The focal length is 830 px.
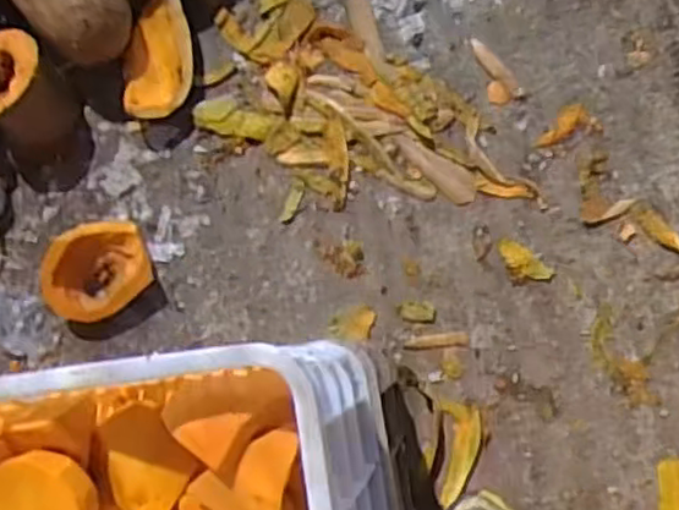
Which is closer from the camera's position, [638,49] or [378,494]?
[378,494]

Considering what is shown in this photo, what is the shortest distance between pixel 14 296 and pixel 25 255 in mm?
59

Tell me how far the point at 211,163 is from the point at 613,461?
634 mm

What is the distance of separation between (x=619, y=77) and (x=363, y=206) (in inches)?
14.27

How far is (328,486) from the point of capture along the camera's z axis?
0.540 metres

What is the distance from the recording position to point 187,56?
3.575 ft

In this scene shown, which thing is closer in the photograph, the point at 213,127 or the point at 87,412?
the point at 87,412

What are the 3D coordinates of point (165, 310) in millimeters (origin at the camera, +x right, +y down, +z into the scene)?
(-229, 72, 1101)

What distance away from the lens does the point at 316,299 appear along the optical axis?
3.513 feet

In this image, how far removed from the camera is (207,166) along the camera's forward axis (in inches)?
43.57

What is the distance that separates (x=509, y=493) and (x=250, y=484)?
514 millimetres

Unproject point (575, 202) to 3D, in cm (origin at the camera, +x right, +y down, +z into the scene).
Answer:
(29.5, -6.6, 102.5)

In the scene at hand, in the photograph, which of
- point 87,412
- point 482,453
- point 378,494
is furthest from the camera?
point 482,453

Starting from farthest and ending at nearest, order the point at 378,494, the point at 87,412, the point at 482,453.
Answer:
the point at 482,453
the point at 378,494
the point at 87,412

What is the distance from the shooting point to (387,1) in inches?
42.80

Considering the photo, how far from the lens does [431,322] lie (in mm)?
1041

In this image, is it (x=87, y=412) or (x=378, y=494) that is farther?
(x=378, y=494)

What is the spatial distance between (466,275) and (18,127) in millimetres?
618

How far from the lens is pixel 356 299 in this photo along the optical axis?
106.1cm

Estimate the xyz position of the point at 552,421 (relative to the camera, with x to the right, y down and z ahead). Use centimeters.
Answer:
(25.9, 20.2, 100.6)

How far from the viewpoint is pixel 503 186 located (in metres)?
1.038

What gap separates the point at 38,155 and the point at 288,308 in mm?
396

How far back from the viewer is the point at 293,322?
107.2 cm
